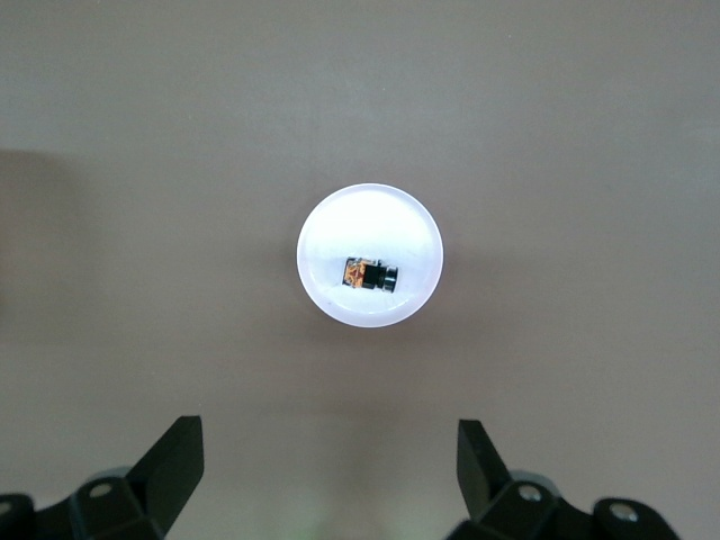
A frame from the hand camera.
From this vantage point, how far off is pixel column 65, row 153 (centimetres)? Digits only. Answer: 54.6
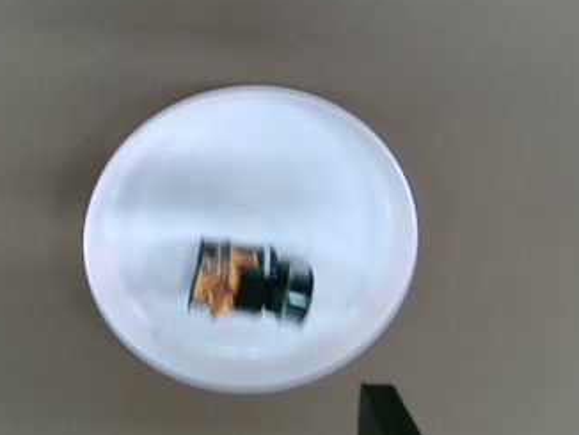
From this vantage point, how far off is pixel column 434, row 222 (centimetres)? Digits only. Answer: 40.8
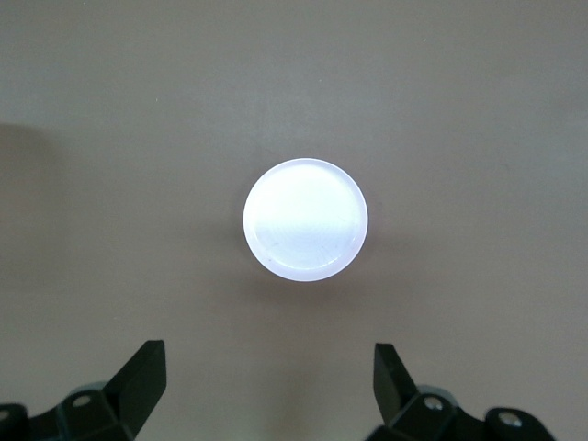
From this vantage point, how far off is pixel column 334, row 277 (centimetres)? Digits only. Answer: 56.0
